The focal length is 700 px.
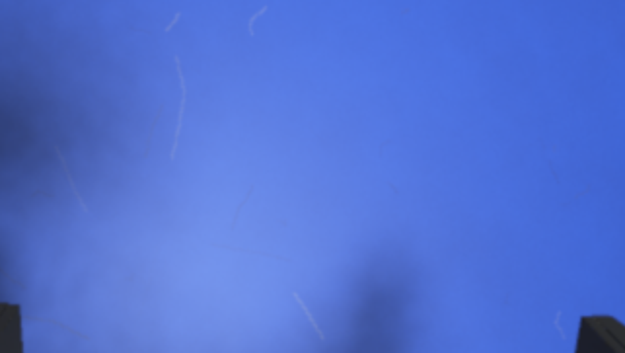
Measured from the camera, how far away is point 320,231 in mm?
177

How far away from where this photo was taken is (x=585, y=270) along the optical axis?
19.8cm

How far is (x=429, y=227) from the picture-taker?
0.610ft

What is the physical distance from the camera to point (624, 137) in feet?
0.675

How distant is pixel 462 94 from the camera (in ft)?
0.632
